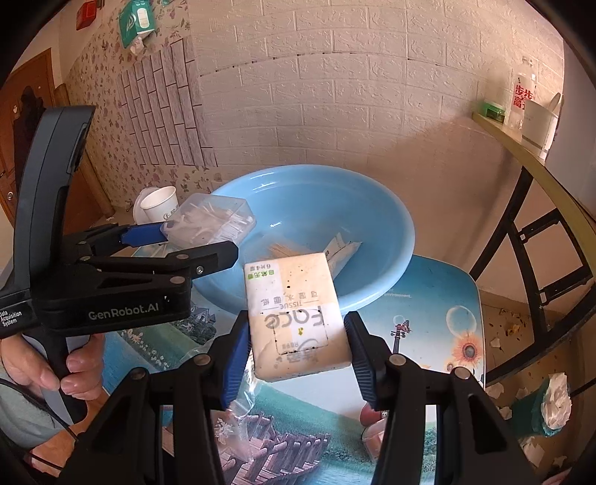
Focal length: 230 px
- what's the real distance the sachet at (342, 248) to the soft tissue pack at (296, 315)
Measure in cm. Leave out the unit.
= 18.4
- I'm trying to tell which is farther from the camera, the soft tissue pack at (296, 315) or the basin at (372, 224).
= basin
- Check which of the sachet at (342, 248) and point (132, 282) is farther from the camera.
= sachet at (342, 248)
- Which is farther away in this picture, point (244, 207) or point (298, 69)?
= point (298, 69)
